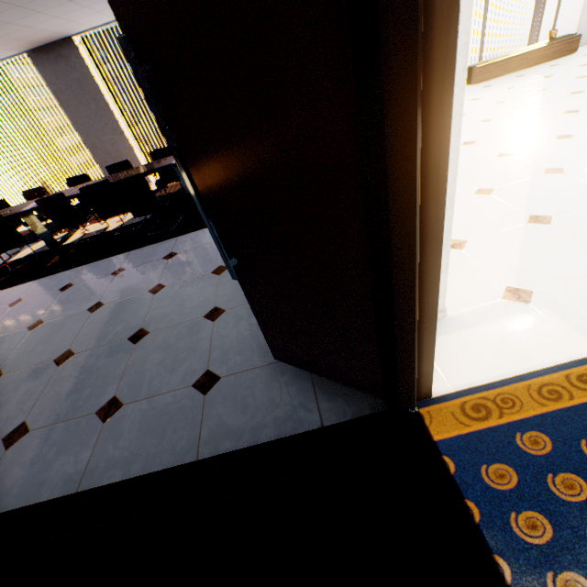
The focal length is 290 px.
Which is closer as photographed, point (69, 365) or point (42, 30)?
point (69, 365)

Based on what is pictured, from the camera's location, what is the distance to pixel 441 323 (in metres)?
1.99

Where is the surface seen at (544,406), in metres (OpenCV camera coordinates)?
(1.24, 0.56, 1.45)

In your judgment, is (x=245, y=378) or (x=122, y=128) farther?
(x=122, y=128)

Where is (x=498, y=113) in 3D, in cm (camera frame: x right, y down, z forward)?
(349, -307, 500)

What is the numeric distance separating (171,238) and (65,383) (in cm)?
247

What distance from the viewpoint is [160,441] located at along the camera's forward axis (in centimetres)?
184

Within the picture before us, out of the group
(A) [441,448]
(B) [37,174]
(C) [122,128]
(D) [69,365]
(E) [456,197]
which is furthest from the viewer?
(B) [37,174]

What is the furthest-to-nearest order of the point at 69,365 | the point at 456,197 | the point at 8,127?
the point at 8,127
the point at 456,197
the point at 69,365

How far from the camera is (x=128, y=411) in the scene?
6.86 feet

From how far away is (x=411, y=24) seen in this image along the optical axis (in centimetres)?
62

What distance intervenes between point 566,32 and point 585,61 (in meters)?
2.08

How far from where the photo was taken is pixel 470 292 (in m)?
2.14

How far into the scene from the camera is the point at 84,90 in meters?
6.45

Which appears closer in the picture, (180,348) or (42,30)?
(180,348)

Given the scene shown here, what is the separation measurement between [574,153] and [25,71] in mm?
82010

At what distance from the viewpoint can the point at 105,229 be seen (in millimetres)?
5520

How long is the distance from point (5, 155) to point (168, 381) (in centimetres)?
8062

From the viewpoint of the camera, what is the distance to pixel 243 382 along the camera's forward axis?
6.65 ft

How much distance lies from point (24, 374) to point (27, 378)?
0.09 meters

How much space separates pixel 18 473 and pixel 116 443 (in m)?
0.68

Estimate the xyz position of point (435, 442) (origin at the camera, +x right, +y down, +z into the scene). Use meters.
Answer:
(0.70, 0.73, 1.45)

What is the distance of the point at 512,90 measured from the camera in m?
5.85
